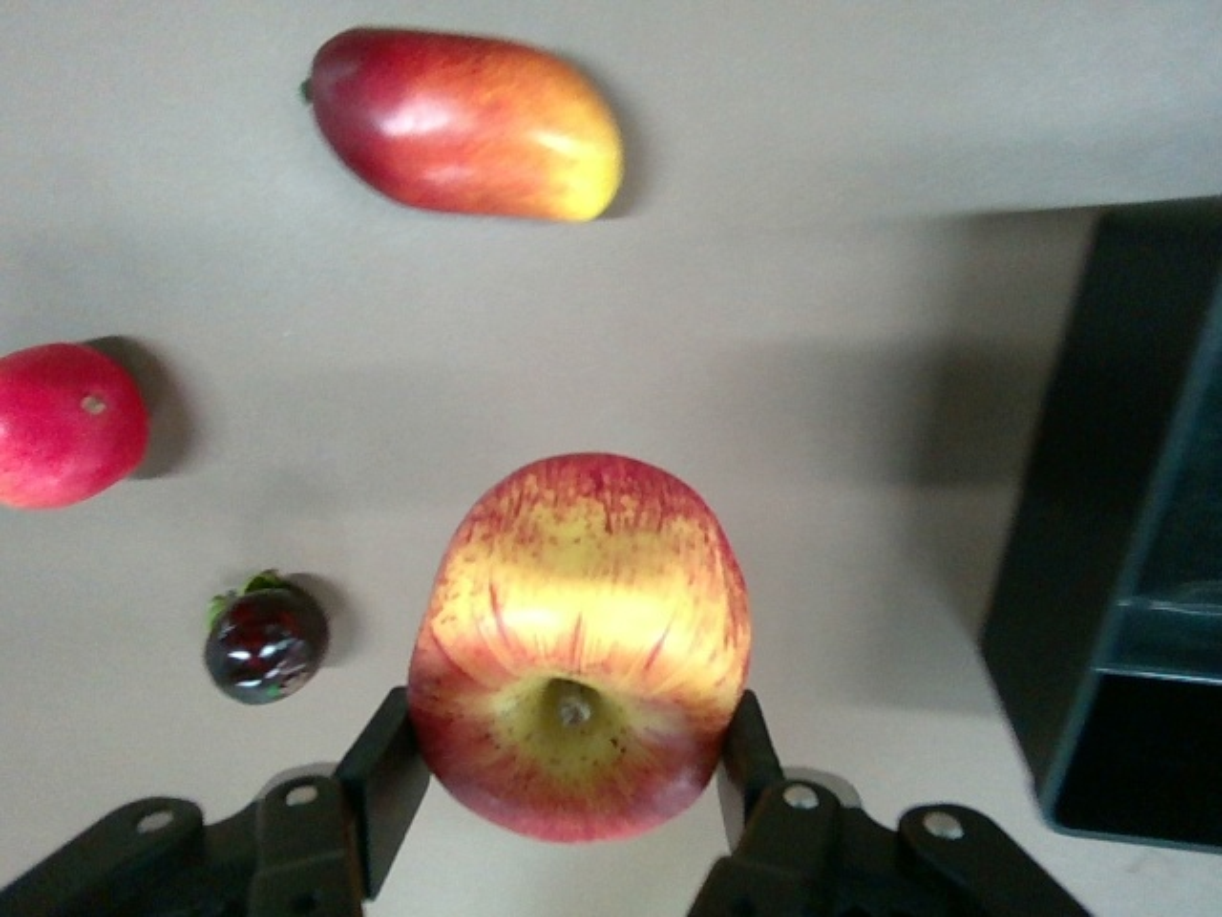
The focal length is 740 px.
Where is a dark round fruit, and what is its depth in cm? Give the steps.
Location: (270, 639)
Endpoints: (254, 590), (279, 698)
Span in pixels = sqrt((279 - 254)**2 + (698 - 590)**2) = 111 px
Physical span ~ 5.7 cm
Depth = focal length * physical span / span in pixels = 740 * 5.7 / 111 = 38.0 cm
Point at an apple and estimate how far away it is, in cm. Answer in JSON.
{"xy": [583, 650], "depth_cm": 12.5}
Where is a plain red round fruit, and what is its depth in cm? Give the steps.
Location: (73, 419)
Endpoints: (74, 344), (74, 503)
Span in pixels = 503 - 344 = 159 px
Physical span ~ 7.3 cm
Depth = focal length * physical span / span in pixels = 740 * 7.3 / 159 = 34.0 cm
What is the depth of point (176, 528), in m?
0.403
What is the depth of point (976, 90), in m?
0.288
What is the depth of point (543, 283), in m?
0.333
